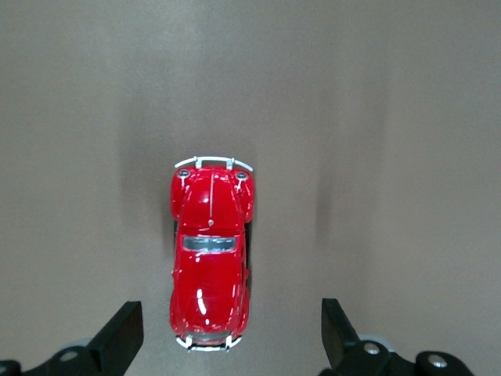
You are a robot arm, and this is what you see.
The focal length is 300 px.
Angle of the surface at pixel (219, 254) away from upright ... 79°
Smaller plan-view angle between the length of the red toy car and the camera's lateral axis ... 88°
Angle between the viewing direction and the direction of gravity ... 9°
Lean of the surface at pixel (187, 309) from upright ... 73°
